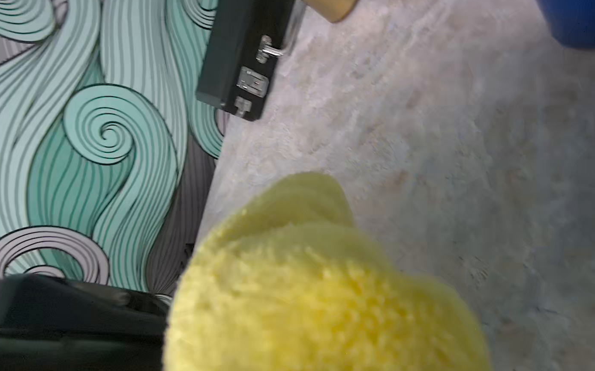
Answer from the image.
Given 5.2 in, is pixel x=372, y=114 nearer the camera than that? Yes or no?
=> No.
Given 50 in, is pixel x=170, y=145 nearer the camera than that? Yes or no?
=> Yes.
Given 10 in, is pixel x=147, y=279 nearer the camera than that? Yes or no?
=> No.
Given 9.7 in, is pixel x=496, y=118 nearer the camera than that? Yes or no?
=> Yes.
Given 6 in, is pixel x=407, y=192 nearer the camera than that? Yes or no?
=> No.
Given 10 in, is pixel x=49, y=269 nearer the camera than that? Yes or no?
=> No.
